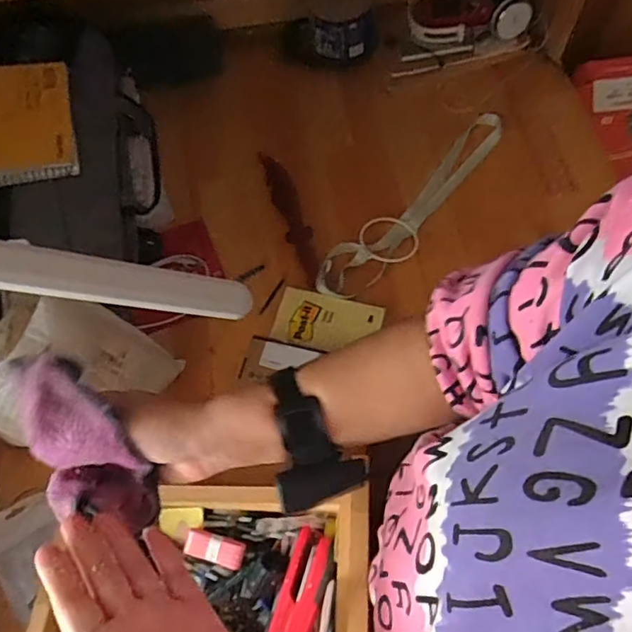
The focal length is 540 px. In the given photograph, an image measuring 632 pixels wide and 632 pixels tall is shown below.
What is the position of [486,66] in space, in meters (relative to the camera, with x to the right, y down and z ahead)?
(0.304, -0.443, 0.964)

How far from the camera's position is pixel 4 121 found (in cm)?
74.4

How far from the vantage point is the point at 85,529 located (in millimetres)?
353

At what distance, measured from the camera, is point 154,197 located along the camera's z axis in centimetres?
84.5

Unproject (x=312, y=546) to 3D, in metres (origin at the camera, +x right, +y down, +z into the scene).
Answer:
(-0.004, 0.249, 0.584)

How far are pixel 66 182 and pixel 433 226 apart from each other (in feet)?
1.79

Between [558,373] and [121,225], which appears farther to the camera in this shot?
[121,225]

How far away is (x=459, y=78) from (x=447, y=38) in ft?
0.24

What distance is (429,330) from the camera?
38.9 cm

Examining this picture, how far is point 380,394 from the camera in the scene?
0.41 meters

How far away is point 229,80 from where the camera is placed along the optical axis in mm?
982

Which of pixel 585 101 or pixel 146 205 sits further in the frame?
pixel 585 101

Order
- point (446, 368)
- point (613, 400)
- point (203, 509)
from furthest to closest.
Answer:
point (203, 509) → point (446, 368) → point (613, 400)

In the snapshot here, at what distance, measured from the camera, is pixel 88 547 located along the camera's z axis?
34.4 centimetres

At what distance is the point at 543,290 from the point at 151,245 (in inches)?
26.17

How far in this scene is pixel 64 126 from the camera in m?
0.74

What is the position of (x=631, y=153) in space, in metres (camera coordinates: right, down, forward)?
(0.605, -0.311, 1.033)

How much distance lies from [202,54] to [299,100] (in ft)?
0.61

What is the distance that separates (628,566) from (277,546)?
46.3 cm

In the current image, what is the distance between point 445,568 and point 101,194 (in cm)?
68.6

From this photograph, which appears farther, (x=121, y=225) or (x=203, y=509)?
(x=121, y=225)

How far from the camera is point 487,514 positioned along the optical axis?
0.22 metres

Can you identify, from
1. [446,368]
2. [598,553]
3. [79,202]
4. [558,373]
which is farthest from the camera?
[79,202]
